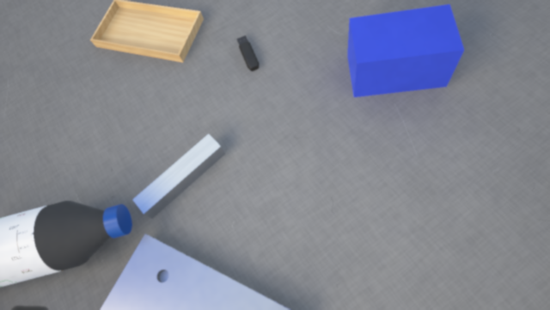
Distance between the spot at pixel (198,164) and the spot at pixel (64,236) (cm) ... 13.6 centimetres
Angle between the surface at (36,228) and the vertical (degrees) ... 89 degrees
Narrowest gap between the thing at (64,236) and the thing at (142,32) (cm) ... 19.5 centimetres
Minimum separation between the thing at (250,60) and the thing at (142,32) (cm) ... 5.9 centimetres
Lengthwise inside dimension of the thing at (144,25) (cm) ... 12.8 centimetres
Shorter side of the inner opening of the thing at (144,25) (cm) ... 6.7 centimetres
